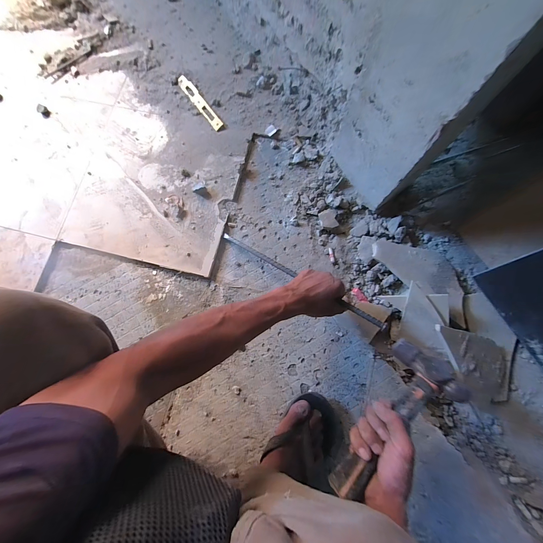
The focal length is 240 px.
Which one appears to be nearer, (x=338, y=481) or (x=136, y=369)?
(x=136, y=369)

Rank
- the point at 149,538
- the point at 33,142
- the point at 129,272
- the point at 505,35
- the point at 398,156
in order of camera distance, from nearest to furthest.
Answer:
the point at 149,538, the point at 505,35, the point at 398,156, the point at 129,272, the point at 33,142

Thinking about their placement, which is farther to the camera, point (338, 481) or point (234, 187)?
point (234, 187)

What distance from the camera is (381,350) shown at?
52.7 centimetres

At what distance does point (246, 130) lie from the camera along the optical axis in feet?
2.05

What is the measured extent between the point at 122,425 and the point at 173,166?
0.58m

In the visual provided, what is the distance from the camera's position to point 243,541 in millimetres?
154

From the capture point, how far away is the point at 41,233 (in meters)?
0.59

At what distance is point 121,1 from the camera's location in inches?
28.28

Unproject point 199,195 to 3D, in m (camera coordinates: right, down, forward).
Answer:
(-0.176, -0.187, 0.592)

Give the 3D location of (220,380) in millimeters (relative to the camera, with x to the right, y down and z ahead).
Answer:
(-110, 235, 522)

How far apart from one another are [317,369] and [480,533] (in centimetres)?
39.4

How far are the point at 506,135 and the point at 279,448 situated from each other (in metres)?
0.88

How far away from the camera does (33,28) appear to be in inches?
27.58

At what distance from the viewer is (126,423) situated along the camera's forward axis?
0.21 metres

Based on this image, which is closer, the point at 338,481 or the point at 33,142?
the point at 338,481

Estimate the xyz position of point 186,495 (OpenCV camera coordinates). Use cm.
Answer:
(-6.7, 17.7, 19.1)

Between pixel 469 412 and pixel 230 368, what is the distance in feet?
1.67

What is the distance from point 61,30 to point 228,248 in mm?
827

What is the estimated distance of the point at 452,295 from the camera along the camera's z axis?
519 millimetres

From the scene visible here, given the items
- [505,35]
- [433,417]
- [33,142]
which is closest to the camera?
[505,35]

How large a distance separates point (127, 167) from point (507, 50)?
71.1cm

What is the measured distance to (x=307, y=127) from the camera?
24.09 inches
